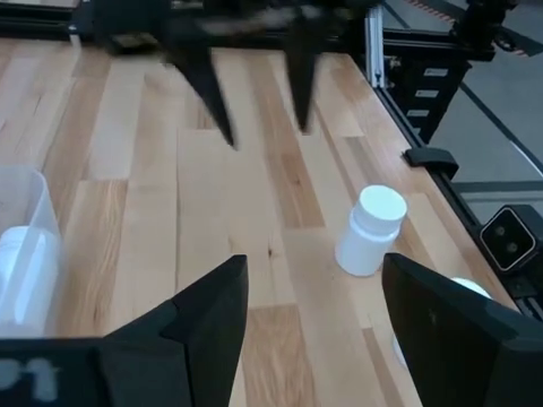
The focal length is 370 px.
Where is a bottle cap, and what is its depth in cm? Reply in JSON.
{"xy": [380, 208], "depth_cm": 26.2}
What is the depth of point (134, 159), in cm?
36.6
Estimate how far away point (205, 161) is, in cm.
37.9
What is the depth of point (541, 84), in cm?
276.7
